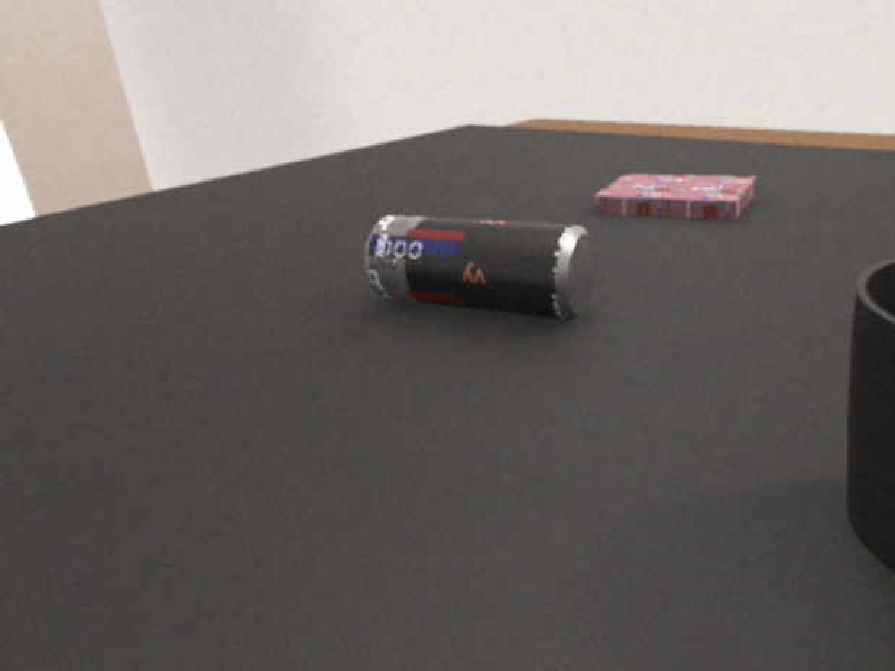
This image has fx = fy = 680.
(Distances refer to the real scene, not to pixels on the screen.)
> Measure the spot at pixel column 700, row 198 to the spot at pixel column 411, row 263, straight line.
263 millimetres
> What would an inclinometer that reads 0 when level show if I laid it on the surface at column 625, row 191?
2 degrees
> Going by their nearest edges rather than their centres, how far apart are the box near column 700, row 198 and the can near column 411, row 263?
183 millimetres
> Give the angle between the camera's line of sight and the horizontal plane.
24 degrees
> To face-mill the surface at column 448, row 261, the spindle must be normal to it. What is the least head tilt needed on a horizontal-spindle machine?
23 degrees
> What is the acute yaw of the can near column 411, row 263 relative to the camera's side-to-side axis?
30 degrees
